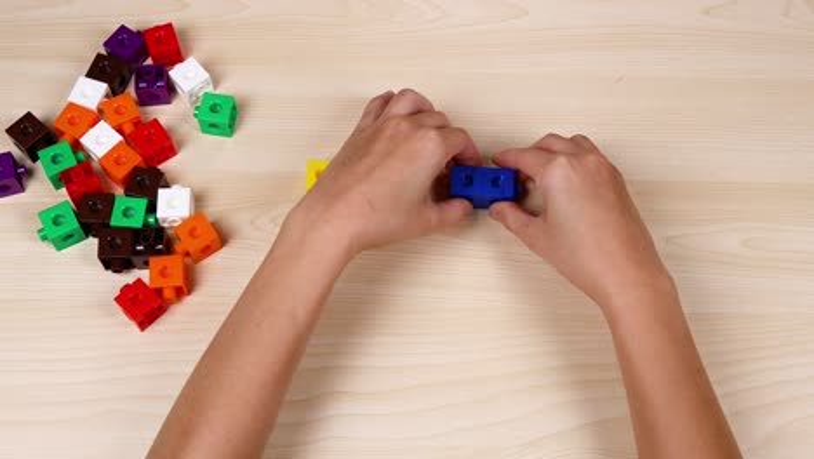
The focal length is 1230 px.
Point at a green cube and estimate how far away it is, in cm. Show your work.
Pixel: (60, 226)
Opposite edges: (46, 209), (75, 244)
Span in the image = sqrt((75 - 46)^2 + (244 - 209)^2) = 45 px
Physical span: about 2.7 cm
Distance = focal length * physical span / span in the image = 1230 * 2.7 / 45 = 73.8 cm
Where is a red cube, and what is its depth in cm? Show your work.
Pixel: (140, 303)
Opposite edges: (124, 286), (155, 319)
Span in the image = sqrt((155 - 124)^2 + (319 - 286)^2) = 45 px
Physical span: about 2.6 cm
Distance = focal length * physical span / span in the image = 1230 * 2.6 / 45 = 71.1 cm
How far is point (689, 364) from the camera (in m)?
0.640
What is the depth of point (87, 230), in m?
0.730
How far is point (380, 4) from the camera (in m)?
0.808
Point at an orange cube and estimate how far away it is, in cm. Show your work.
Pixel: (197, 239)
Opposite edges: (183, 221), (209, 254)
Span in the image = sqrt((209 - 183)^2 + (254 - 221)^2) = 42 px
Physical span: about 2.4 cm
Distance = focal length * physical span / span in the image = 1230 * 2.4 / 42 = 70.3 cm
